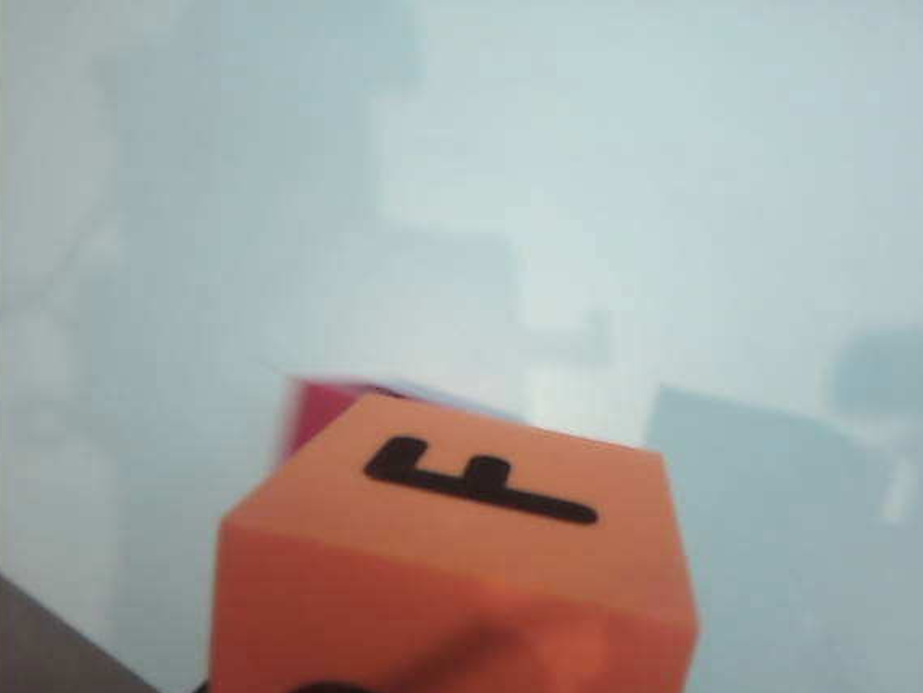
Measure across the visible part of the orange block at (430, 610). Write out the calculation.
True size: about 5.2 cm
Edge pixels: (215, 566), (689, 663)
Apparent size = sqrt((689 - 215)^2 + (663 - 566)^2) = 484 px
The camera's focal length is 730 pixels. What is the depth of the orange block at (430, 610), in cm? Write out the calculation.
Distance = focal length * true size / apparent size = 730 * 5.2 / 484 = 7.8 cm
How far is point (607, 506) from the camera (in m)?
0.095
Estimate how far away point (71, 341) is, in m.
0.299
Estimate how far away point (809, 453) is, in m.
0.236
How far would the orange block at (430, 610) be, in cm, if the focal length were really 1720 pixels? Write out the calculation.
Distance = focal length * true size / apparent size = 1720 * 5.2 / 484 = 18.5 cm
